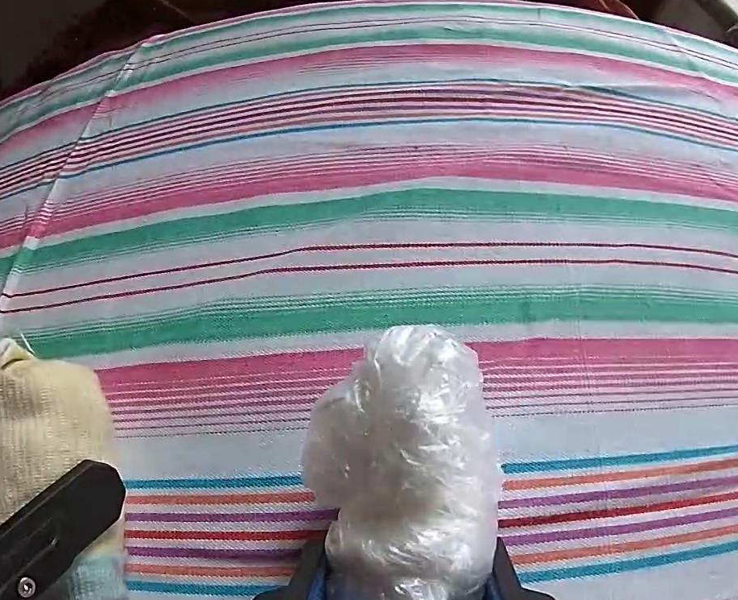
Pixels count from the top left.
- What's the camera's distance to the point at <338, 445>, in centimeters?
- 10.0 centimeters
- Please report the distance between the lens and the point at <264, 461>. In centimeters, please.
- 13.2 centimeters
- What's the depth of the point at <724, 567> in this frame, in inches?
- 3.9 inches
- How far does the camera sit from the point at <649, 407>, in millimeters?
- 130 millimeters
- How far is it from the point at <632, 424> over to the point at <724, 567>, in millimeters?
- 53 millimeters
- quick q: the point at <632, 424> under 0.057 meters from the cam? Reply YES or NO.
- NO
